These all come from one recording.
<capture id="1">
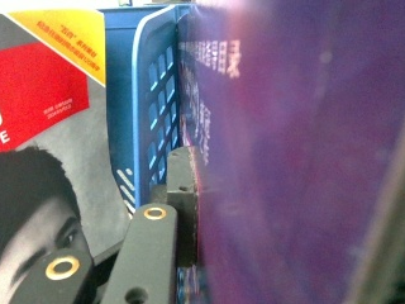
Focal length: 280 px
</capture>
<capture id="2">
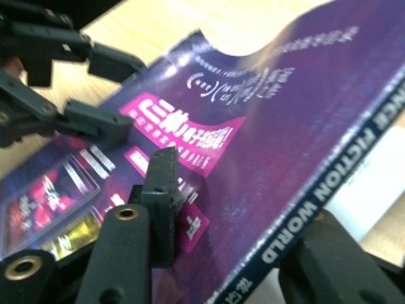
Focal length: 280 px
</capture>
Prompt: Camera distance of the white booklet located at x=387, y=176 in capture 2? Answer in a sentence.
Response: It's about 13.0 cm away.

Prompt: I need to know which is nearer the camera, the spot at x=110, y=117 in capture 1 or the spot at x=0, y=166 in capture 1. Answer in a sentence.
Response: The spot at x=0, y=166 in capture 1 is the nearer one.

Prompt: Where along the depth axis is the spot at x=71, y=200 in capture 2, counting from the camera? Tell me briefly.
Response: Somewhere near 15.9 cm.

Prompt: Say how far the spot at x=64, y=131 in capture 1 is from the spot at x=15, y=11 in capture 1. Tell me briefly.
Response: About 7.0 cm, straight-line.

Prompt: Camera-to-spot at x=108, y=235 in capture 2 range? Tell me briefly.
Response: 6.1 cm, roughly.

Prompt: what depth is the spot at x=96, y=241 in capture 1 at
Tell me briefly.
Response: Estimated at 21.4 cm.

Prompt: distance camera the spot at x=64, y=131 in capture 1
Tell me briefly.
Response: 16.9 cm from the camera.

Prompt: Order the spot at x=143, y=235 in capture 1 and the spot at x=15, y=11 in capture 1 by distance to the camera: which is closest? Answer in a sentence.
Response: It looks like the spot at x=143, y=235 in capture 1 is nearer.

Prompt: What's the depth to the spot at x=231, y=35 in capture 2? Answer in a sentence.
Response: I'd estimate 25.1 cm.

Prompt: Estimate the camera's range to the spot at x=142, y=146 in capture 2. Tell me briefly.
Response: Close to 16.8 cm.

